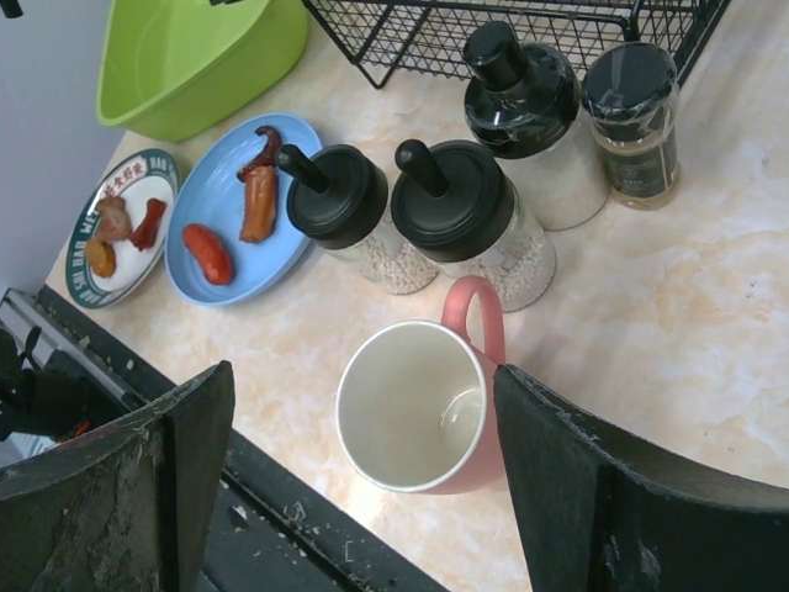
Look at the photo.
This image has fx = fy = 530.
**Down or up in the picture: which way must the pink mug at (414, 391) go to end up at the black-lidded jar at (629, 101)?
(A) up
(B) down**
A

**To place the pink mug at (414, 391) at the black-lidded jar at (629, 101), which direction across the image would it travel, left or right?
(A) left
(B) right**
B

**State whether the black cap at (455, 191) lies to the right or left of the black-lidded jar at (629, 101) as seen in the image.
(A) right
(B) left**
B

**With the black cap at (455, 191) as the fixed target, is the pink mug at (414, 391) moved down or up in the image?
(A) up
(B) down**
A

